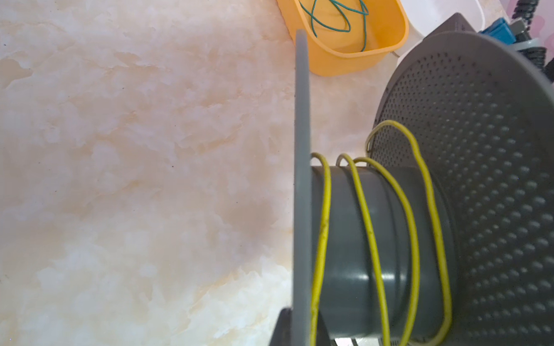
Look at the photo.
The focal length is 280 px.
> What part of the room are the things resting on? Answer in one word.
Floor
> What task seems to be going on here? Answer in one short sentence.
Yellow cable seems to be getting wound onto or off a grey spool.
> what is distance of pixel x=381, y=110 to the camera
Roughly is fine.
The depth is 170 mm.
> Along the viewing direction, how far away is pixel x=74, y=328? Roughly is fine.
Approximately 273 mm.
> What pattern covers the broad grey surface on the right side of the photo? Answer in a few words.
Rows of small dots
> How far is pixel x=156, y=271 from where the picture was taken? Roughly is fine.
Roughly 297 mm from the viewpoint.
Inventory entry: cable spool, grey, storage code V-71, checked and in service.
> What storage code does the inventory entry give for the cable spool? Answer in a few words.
Storage code V-71
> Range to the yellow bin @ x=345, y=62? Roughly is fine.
I'd estimate 356 mm.
